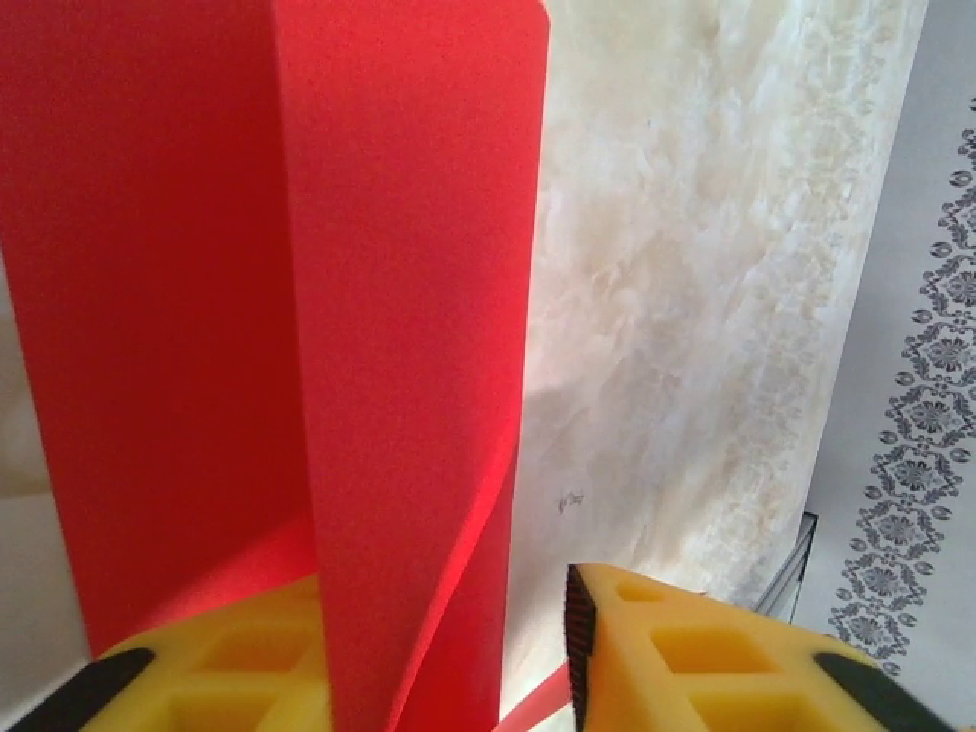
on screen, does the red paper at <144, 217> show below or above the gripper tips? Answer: above
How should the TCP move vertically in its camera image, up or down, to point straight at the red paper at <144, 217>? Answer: up
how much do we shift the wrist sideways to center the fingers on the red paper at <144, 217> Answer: left: 4.5 centimetres
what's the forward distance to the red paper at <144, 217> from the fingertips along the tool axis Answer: about 1.0 centimetres
